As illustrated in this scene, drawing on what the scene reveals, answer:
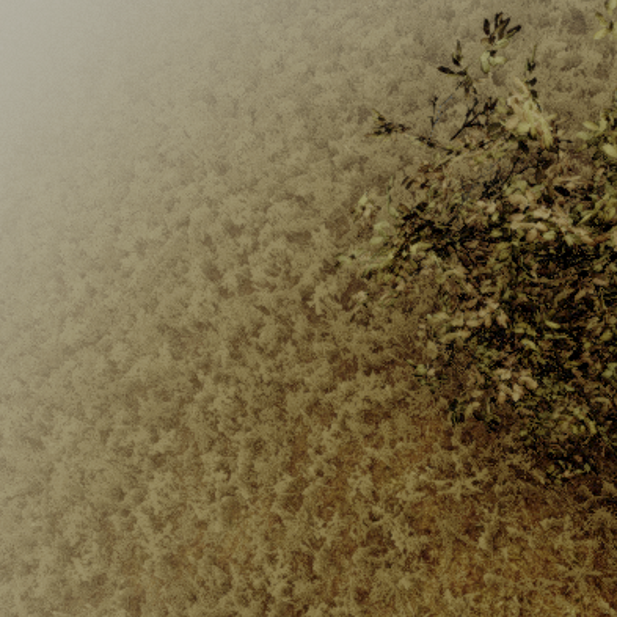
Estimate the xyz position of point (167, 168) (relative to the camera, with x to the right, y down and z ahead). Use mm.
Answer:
(-3746, -3701, 12539)

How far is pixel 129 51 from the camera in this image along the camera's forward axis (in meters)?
18.4

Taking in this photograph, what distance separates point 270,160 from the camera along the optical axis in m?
11.6

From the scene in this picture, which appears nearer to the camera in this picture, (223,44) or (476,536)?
(476,536)

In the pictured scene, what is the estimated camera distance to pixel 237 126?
39.8ft

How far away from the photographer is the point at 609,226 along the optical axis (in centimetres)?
325

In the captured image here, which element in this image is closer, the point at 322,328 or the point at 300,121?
the point at 322,328

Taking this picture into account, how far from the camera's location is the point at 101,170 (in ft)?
46.0

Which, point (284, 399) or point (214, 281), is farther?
point (214, 281)

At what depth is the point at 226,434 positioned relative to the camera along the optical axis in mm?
8039

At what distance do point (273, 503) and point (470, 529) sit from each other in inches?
99.4

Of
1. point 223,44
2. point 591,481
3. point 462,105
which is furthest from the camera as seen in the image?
point 223,44

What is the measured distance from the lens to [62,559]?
8383 millimetres

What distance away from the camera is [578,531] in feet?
20.0

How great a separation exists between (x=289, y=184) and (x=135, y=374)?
4976mm

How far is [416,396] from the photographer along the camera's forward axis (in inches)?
275

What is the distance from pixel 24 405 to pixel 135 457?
12.2ft

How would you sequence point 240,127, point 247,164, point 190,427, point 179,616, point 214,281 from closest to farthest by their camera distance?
point 179,616 < point 190,427 < point 214,281 < point 247,164 < point 240,127

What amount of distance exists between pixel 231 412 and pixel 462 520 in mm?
3721

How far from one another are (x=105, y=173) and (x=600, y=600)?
14.1 m

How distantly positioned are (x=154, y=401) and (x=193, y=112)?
832 cm

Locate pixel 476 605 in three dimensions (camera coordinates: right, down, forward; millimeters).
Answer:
(1776, 3207, 6294)

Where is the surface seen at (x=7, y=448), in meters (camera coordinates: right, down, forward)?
(-6.33, 2.90, 10.16)
